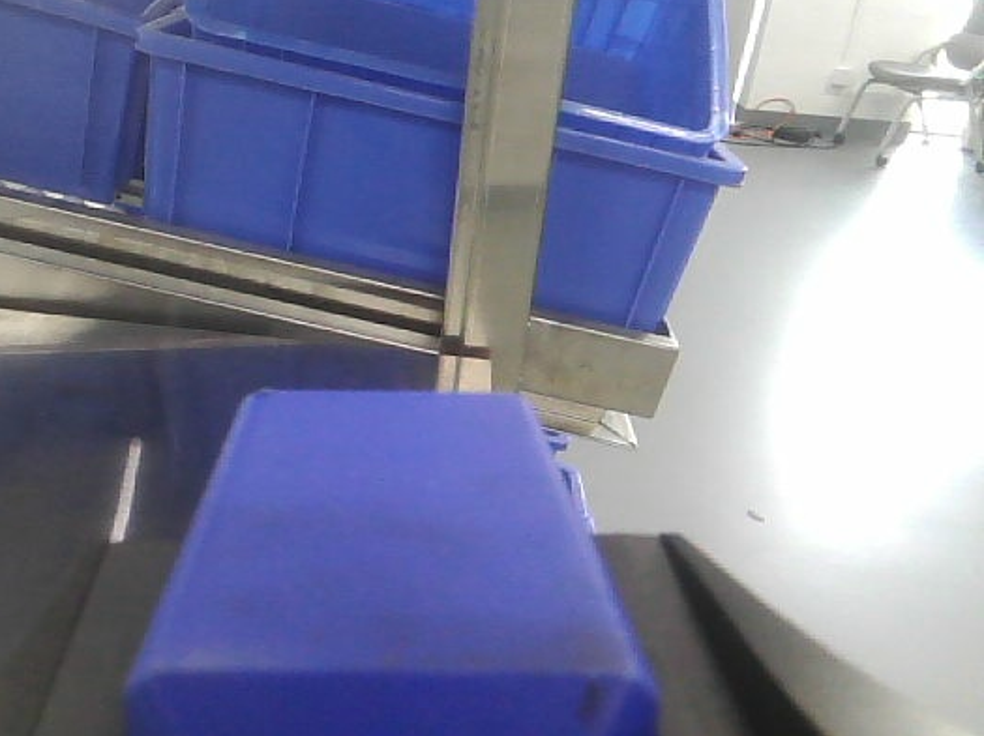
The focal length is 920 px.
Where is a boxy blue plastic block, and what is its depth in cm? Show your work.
Pixel: (390, 641)
Endpoints: (158, 610), (621, 610)
Apparent span = 621 - 158 = 463 px
Physical span ≈ 3.8 cm
Distance = focal length × physical span / apparent span = 920 × 3.8 / 463 = 7.6 cm
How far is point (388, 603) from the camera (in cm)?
7.6
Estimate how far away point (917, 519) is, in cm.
189.1
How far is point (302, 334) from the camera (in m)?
0.732
